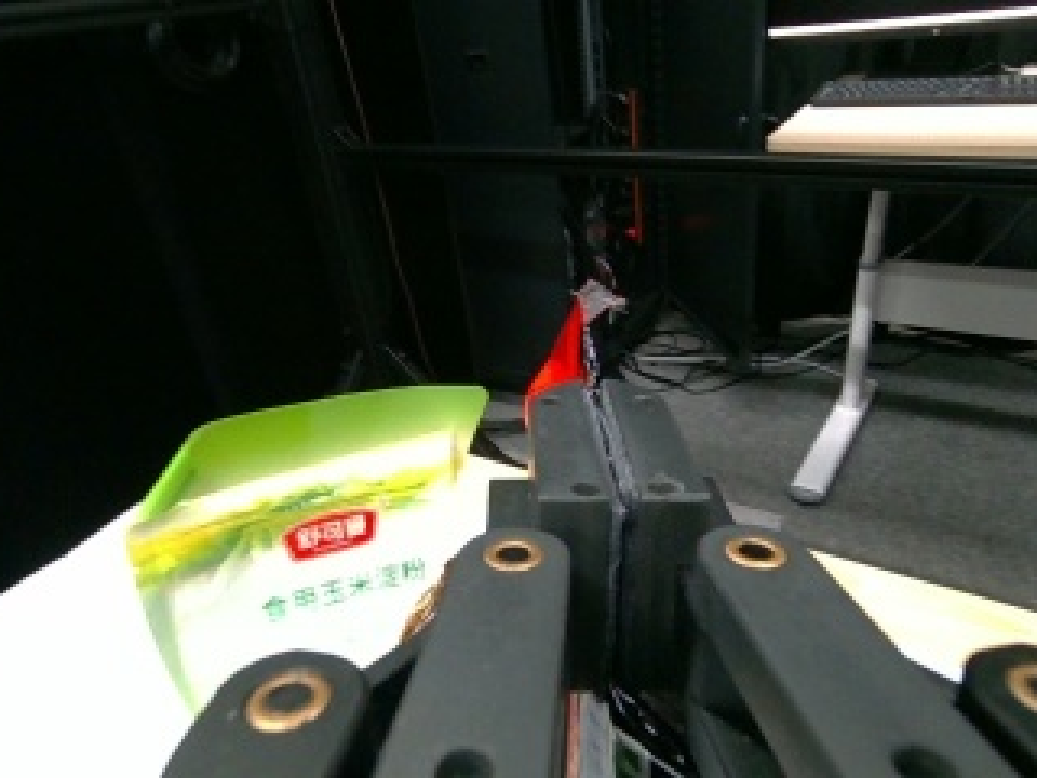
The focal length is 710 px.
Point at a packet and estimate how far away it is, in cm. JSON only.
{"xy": [293, 539], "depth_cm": 29.8}
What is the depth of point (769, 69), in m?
1.40
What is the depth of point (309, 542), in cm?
30.2
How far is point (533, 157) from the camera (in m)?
1.17
